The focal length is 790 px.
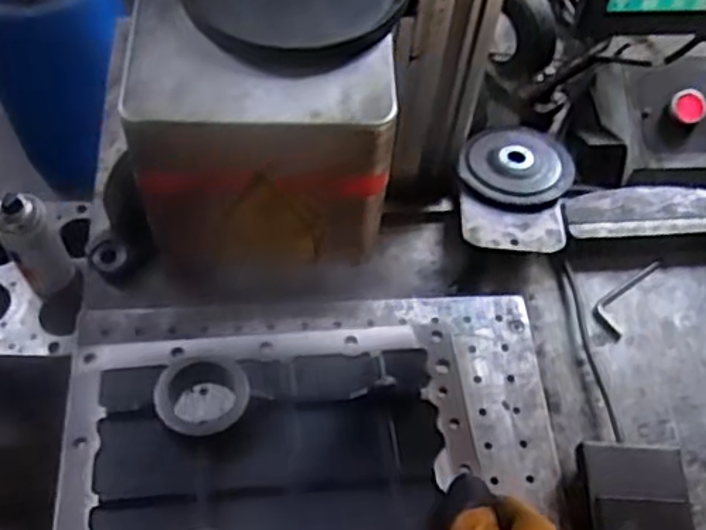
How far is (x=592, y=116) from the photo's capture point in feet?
2.414

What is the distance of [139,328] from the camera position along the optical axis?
59.1cm

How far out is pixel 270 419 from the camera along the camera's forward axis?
18.94 inches

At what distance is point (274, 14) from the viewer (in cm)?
29.9

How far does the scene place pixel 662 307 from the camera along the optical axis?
0.631m

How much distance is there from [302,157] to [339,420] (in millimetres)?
240

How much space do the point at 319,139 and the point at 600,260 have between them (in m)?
0.426

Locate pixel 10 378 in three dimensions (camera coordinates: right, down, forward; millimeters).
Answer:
(-461, 152, 1042)

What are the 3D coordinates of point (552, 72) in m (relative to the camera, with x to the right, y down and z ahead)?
(0.175, -0.169, 0.707)

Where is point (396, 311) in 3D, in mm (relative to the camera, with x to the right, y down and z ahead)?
(32, 36, 605)

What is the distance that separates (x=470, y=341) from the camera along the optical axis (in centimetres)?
59.6

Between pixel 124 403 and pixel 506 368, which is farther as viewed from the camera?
pixel 506 368

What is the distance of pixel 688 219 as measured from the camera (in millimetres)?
646

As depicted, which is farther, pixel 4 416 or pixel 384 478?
pixel 4 416

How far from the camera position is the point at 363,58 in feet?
0.956

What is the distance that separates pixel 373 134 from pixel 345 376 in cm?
25.1

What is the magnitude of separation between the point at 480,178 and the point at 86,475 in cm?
37.8

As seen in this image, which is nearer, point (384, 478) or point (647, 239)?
point (384, 478)

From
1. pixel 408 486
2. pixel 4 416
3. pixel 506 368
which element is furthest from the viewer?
pixel 4 416

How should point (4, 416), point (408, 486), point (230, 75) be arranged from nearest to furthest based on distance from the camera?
1. point (230, 75)
2. point (408, 486)
3. point (4, 416)

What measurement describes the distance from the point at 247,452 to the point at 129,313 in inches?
7.21

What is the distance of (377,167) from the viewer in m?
0.299

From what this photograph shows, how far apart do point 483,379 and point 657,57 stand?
264 millimetres
